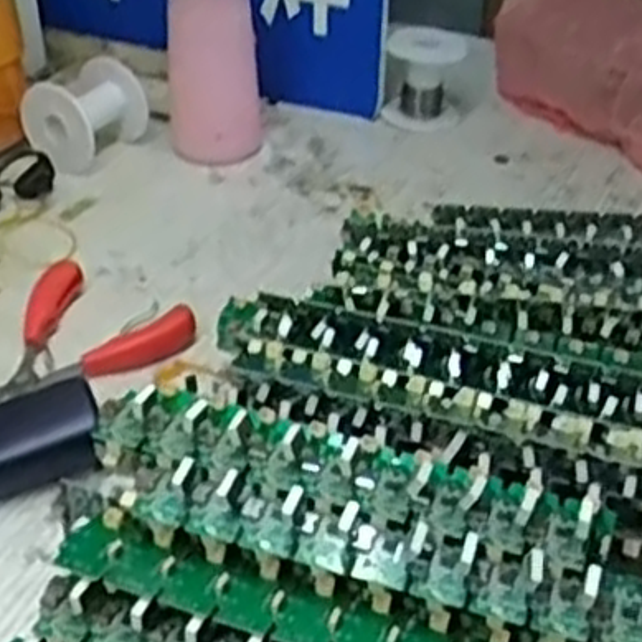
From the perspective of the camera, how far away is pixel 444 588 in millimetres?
388

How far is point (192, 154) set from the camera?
0.774m

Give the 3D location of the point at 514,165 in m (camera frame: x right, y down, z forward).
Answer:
(0.139, -0.112, 0.771)

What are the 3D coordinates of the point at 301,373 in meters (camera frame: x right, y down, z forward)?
(-0.008, 0.022, 0.470)

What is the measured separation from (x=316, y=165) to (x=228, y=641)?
0.439m

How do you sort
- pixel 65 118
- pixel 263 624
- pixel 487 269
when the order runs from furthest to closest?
pixel 65 118
pixel 487 269
pixel 263 624

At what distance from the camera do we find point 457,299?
543mm

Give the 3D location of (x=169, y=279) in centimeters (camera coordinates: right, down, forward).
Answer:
(-9.0, -2.5, 65.5)

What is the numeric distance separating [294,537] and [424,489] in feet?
0.168

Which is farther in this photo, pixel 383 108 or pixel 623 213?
pixel 383 108

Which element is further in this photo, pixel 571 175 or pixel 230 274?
pixel 571 175

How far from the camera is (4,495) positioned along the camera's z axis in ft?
1.683

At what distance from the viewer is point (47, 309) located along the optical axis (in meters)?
0.611

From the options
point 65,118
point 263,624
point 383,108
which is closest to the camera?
point 263,624

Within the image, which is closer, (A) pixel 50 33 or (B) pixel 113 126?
(B) pixel 113 126

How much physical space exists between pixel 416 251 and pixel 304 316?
0.088m

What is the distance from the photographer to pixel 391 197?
0.729m

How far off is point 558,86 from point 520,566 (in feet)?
1.600

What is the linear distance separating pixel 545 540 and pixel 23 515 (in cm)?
24.3

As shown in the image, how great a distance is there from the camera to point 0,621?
46.4cm

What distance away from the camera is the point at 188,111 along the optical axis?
760 millimetres

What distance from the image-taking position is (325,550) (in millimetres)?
404

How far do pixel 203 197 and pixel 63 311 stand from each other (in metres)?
0.157
